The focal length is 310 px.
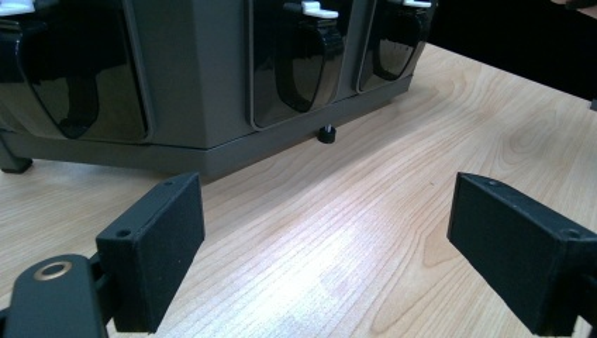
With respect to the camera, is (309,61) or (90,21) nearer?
(90,21)

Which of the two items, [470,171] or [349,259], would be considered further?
[470,171]

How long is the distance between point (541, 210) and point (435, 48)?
0.56m

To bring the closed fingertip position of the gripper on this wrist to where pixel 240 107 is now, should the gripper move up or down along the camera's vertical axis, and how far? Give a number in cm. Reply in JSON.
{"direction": "up", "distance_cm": 4.2}

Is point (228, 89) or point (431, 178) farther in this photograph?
point (431, 178)

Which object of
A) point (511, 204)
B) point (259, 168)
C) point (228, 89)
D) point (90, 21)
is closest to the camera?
point (511, 204)

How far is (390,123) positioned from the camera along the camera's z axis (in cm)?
30.1

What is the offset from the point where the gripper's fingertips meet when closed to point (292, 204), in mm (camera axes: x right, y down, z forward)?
(-14, 15, 82)

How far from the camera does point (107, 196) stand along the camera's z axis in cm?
18.0

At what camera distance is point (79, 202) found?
17.4cm

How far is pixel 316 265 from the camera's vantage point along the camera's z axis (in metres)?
0.16

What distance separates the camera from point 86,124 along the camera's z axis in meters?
0.15

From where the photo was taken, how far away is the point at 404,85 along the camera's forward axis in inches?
12.73

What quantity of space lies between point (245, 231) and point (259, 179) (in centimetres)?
4.6

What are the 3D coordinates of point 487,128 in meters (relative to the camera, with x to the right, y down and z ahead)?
(0.199, -0.043, 0.320)

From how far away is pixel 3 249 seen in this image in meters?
0.15

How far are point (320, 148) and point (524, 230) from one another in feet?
0.61

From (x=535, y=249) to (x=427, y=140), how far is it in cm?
23.3

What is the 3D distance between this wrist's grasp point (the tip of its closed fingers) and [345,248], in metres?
0.07

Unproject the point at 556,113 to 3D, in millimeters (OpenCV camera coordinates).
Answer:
(325, -70, 382)

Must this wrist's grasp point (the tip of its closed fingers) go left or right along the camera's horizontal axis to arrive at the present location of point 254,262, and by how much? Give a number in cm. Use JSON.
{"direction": "left", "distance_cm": 3.3}

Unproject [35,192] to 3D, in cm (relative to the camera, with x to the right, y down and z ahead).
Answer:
(-15.2, 1.3, 17.5)

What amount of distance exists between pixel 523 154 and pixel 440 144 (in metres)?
0.08

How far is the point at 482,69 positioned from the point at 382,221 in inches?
16.67

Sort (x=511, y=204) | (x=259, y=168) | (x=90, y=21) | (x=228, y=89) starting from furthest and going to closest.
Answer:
(x=259, y=168) → (x=228, y=89) → (x=90, y=21) → (x=511, y=204)

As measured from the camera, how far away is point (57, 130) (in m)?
0.13

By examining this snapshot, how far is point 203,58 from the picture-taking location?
0.462 ft
